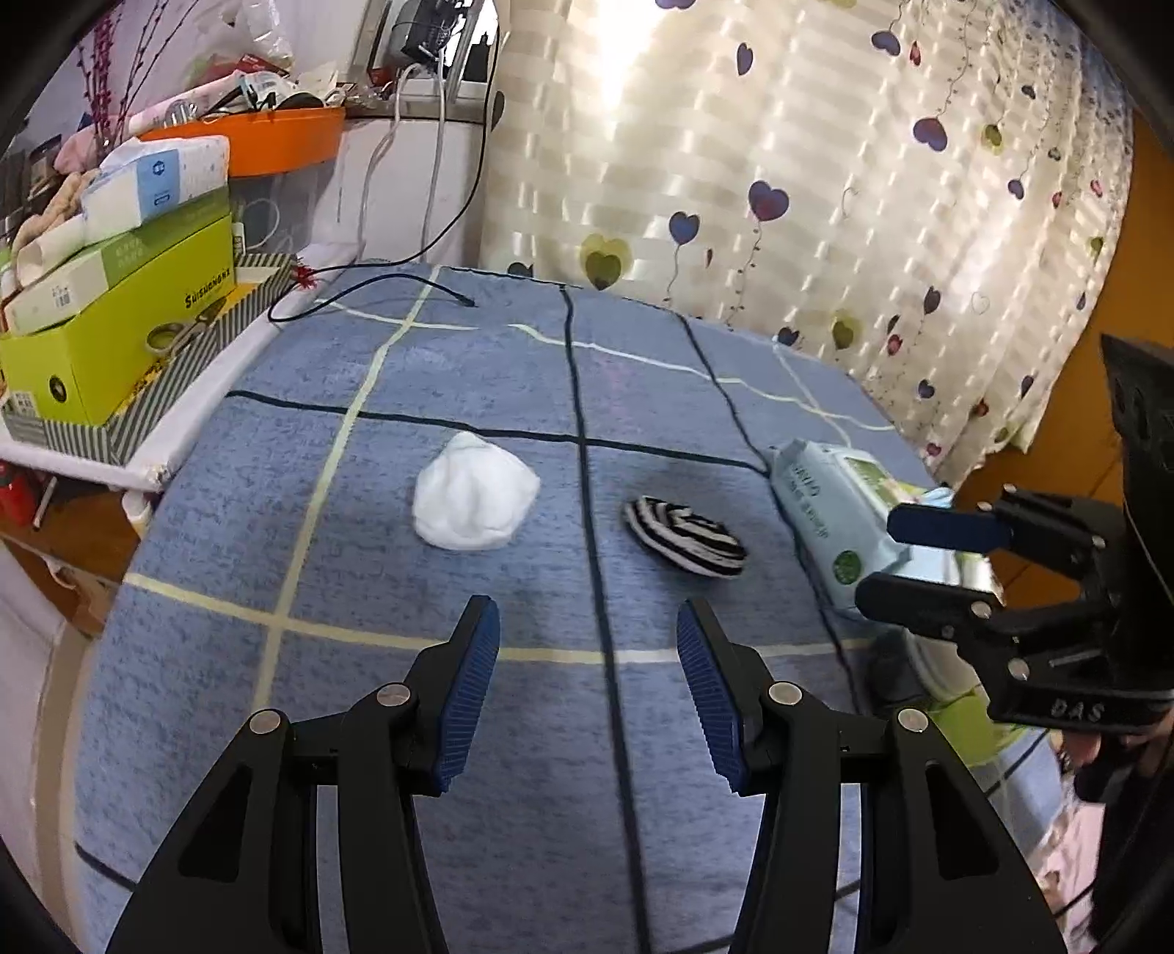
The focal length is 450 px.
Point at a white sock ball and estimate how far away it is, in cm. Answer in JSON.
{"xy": [474, 492], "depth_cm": 20.2}
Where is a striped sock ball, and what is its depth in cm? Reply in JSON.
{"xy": [683, 534], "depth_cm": 25.5}
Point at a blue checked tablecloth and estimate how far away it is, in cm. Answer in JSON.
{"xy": [353, 514], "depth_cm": 22.8}
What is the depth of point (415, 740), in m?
0.067
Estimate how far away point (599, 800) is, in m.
0.162
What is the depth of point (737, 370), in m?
0.503
